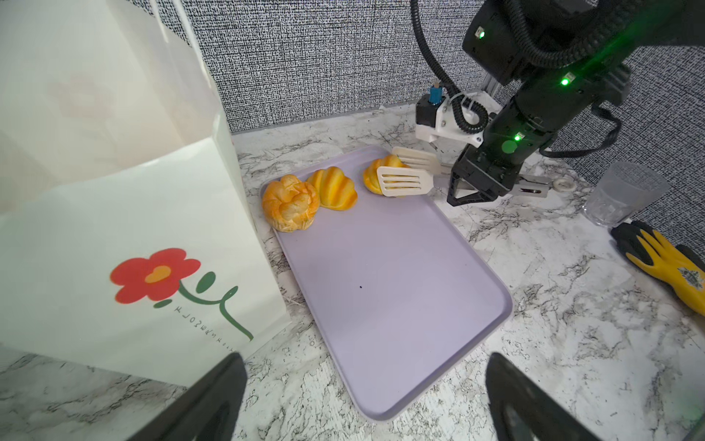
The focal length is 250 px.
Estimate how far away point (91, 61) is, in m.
0.197
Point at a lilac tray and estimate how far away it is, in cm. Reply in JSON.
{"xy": [381, 286], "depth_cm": 35.6}
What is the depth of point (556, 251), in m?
0.431
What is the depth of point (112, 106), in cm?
22.2
